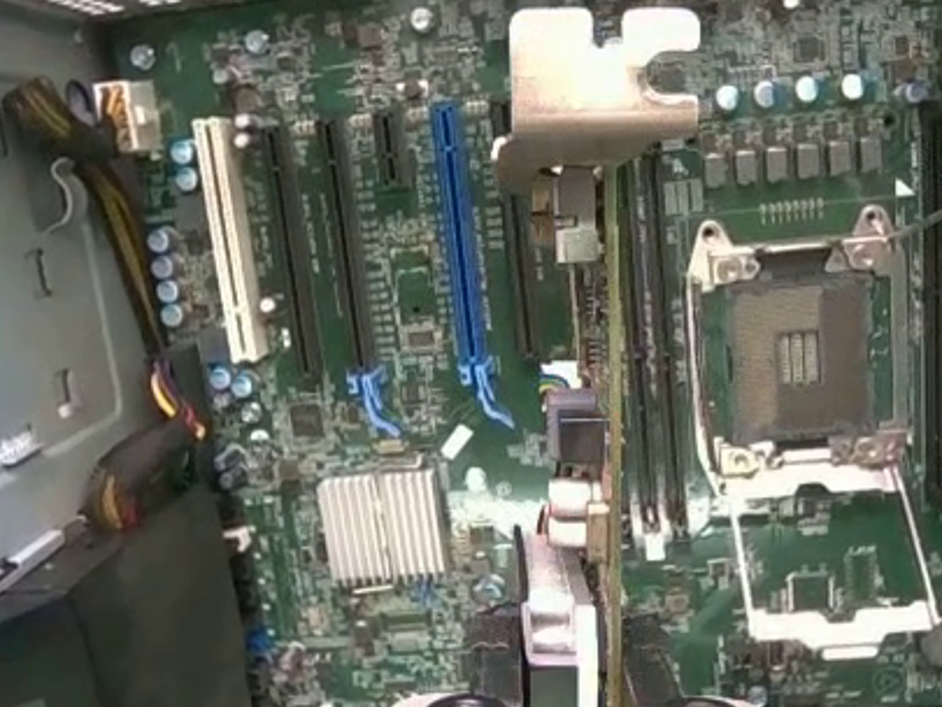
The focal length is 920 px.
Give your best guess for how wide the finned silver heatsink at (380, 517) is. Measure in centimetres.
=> I'd say 4.6 cm.
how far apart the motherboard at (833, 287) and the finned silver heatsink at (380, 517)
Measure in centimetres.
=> They're about 18.5 cm apart.
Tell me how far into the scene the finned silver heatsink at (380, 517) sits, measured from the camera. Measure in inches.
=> I'd estimate 13.6 in.
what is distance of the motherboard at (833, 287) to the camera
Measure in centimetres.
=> It's roughly 32.1 cm from the lens.
